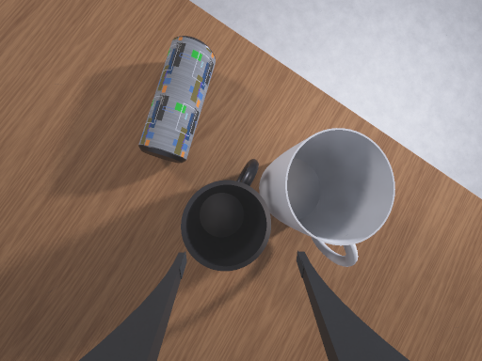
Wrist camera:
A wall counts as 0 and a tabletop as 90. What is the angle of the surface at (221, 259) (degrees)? 2
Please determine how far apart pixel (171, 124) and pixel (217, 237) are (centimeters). 14.4
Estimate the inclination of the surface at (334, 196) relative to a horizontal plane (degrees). 86
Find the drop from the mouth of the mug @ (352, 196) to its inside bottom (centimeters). 11.6
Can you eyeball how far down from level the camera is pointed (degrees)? 82
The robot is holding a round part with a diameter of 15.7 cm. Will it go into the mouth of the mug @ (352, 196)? no
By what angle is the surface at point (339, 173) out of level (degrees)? 87
